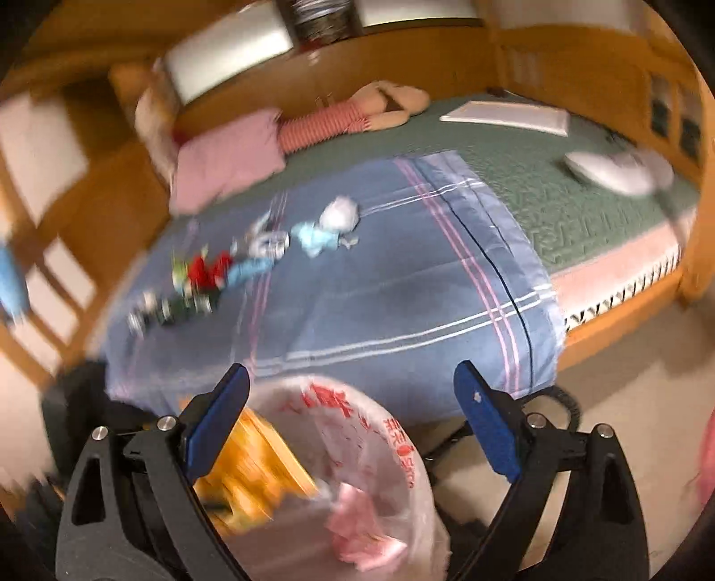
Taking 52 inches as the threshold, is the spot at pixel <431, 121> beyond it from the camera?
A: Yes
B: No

B

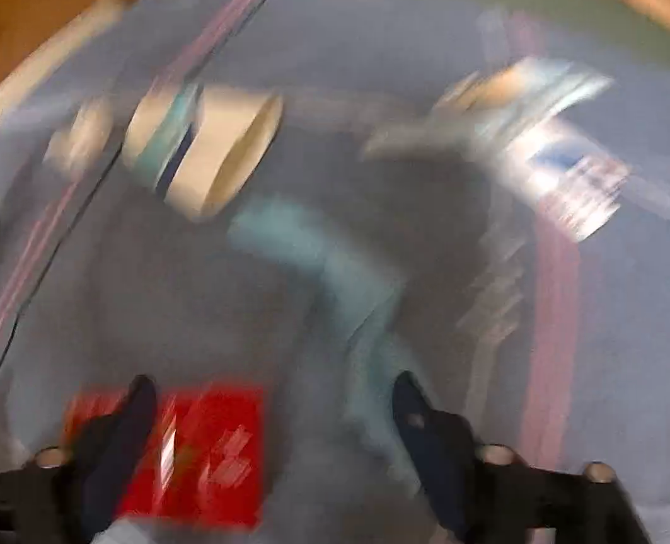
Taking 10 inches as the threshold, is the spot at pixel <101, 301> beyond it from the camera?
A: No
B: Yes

A

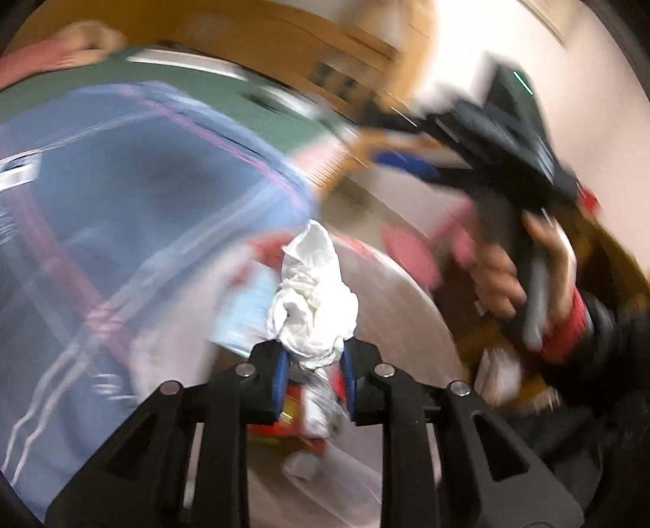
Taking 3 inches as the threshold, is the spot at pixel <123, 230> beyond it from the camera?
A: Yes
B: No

A

